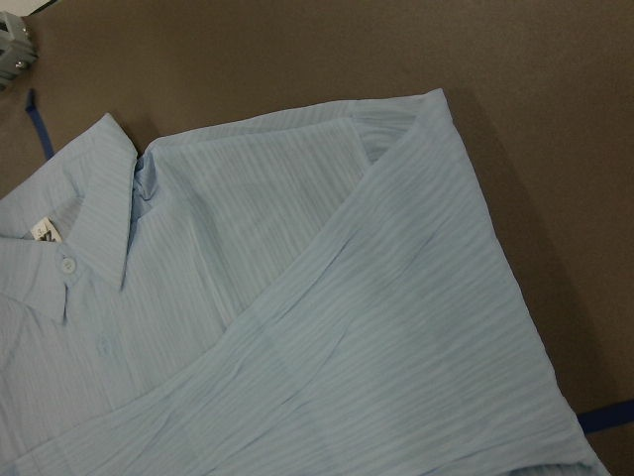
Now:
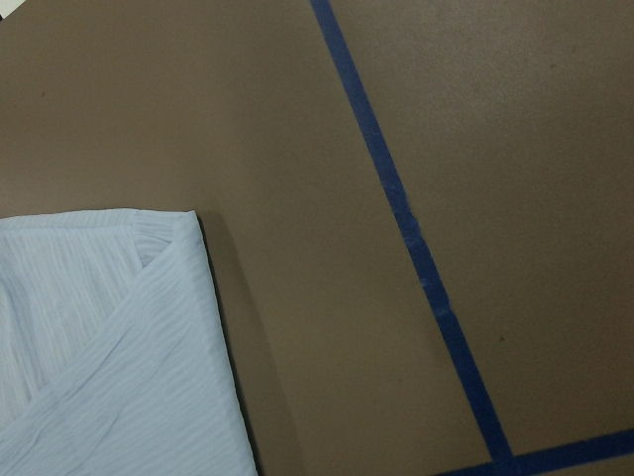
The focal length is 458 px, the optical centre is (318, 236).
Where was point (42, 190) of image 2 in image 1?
[224, 96]
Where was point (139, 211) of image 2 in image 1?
[359, 101]
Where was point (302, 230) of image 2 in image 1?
[589, 93]
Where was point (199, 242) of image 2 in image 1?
[455, 120]
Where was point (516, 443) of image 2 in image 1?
out of view
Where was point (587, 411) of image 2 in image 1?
out of view
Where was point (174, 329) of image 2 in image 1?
[424, 224]
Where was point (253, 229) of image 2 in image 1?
[518, 101]
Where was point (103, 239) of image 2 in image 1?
[313, 138]
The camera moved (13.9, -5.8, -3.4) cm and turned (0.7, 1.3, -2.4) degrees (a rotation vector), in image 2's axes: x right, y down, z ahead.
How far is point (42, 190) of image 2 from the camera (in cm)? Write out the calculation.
In image 1: (224, 96)
Lens distortion: small
Corrected for the turn = (224, 96) rotated by (-0.7, -1.3, 2.4) degrees = (219, 97)
Shift in x = 219 - 42 = 177 px
Pixels from centre = 219 - 318 = -99 px
Depth = (focal length × move right - pixels from centre × move ahead) / shift = (458 × 13.9 - (-99) × (-3.4)) / 177 = (6366.2 - 336.6) / 177 = 6029.6 / 177 = 34.1 cm
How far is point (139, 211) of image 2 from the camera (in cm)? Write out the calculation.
In image 1: (359, 101)
Lens distortion: small
Corrected for the turn = (359, 101) rotated by (-0.7, -1.3, 2.4) degrees = (354, 109)
Shift in x = 354 - 139 = 215 px
Pixels from centre = 354 - 318 = 36 px
Depth = (focal length × move right - pixels from centre × move ahead) / shift = (458 × 13.9 - 36 × (-3.4)) / 215 = (6366.2 - (-122.4)) / 215 = 6488.6 / 215 = 30.2 cm
